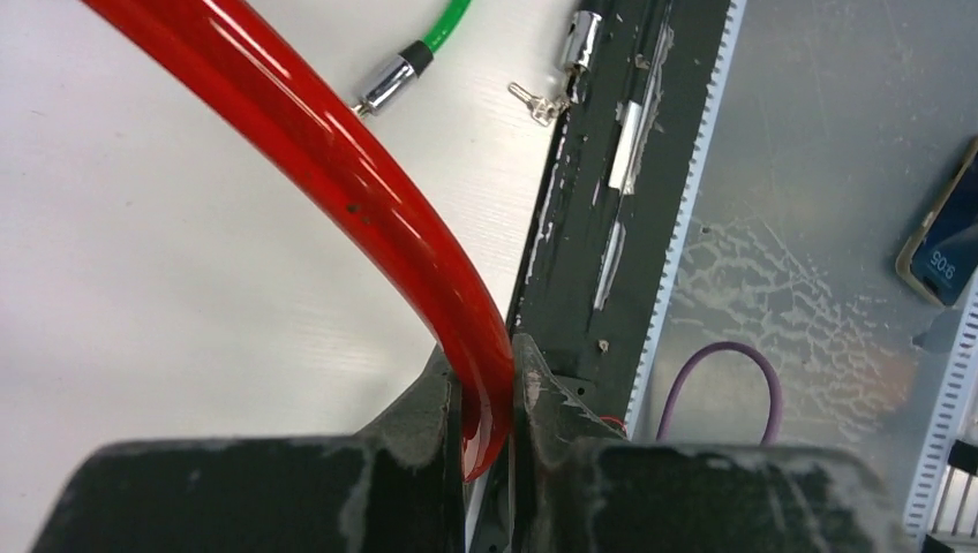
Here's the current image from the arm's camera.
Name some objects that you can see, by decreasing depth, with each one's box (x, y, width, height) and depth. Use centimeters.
smartphone: [896, 138, 82, 168], 47.5 cm
purple cable: [656, 341, 127, 104], 45.5 cm
small silver key: [507, 82, 59, 45], 37.9 cm
silver lock cylinder: [561, 10, 42, 65], 36.0 cm
silver lock cylinder: [359, 55, 58, 60], 33.4 cm

